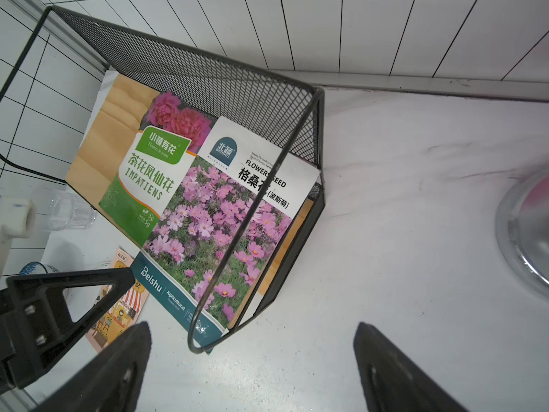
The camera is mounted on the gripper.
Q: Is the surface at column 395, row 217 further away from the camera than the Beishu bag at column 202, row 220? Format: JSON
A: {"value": true}
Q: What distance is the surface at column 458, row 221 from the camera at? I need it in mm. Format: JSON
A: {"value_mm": 316}
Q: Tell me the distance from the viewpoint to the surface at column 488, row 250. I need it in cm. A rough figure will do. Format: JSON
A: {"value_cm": 30}
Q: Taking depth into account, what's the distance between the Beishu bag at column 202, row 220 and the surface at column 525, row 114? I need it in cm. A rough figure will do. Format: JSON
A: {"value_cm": 41}
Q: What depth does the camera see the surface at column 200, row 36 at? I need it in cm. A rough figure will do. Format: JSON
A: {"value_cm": 40}
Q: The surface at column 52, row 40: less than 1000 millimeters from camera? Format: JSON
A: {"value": true}
